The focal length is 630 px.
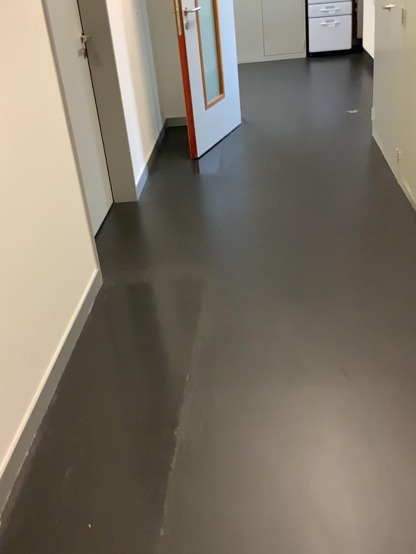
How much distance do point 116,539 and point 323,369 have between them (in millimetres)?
952

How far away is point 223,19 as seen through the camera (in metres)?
4.71

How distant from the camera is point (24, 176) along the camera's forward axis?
2.20 m

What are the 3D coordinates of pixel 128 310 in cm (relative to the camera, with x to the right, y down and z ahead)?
(-36, 15, 285)

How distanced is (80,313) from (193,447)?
38.6 inches

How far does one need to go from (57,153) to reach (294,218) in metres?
1.45

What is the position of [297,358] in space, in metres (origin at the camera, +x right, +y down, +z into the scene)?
(0.34, 0.31, 2.42)

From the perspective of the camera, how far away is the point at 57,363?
8.21 feet

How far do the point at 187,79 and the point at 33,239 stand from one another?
2.42 meters

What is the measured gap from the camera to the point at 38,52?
2416mm

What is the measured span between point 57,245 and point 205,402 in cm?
88

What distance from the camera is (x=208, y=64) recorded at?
15.1 feet

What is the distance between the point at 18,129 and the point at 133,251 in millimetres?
1272

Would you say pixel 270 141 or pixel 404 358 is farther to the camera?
pixel 270 141

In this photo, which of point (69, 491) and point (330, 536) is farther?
point (69, 491)

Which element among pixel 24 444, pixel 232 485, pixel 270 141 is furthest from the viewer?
pixel 270 141

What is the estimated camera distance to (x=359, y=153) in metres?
4.34

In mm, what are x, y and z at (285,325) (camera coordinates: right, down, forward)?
(321, 200, 2622)

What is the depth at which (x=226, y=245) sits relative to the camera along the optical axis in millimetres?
3308

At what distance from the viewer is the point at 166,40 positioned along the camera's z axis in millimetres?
4652

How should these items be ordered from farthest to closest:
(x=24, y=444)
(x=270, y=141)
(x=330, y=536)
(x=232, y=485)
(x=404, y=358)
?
(x=270, y=141) → (x=404, y=358) → (x=24, y=444) → (x=232, y=485) → (x=330, y=536)

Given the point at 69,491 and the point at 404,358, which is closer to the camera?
the point at 69,491

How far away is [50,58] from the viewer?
260 centimetres
